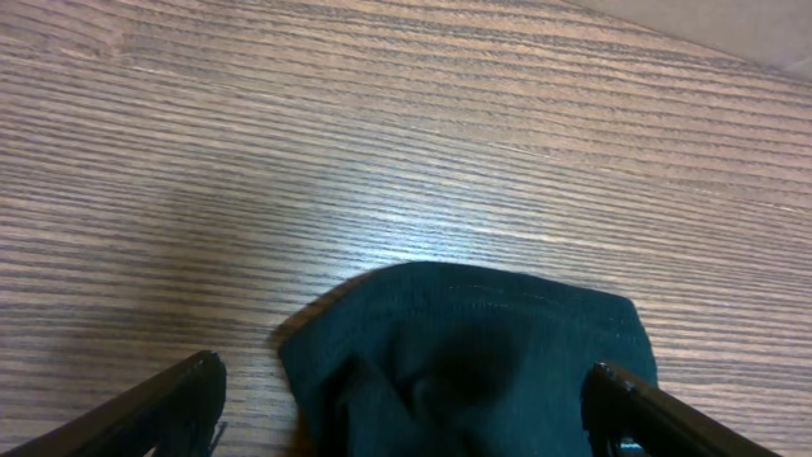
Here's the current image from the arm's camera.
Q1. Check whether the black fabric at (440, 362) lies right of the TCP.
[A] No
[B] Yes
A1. B

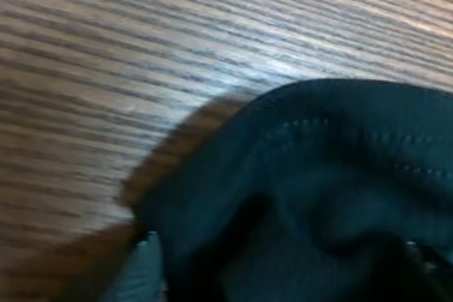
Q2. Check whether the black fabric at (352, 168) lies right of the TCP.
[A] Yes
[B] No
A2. A

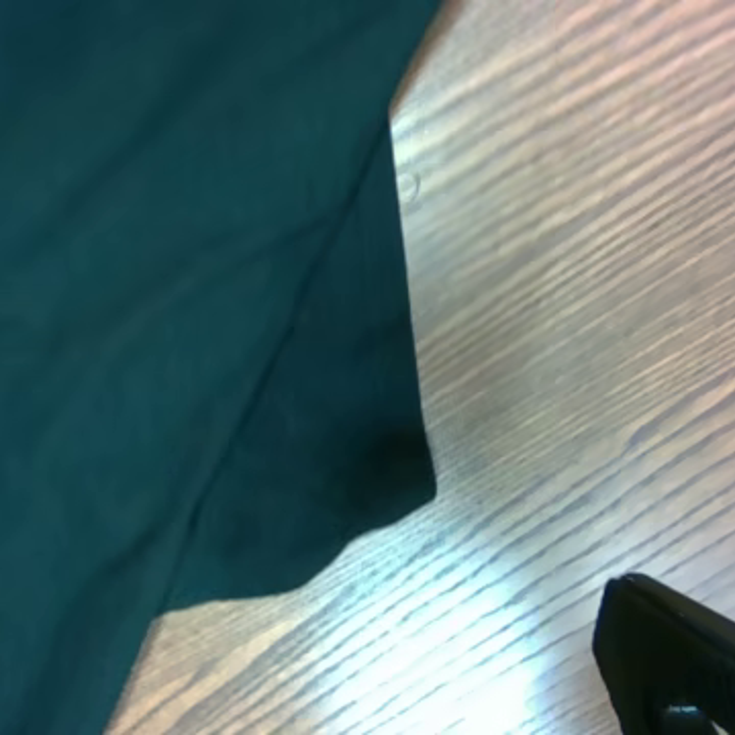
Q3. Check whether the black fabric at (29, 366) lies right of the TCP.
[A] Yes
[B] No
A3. B

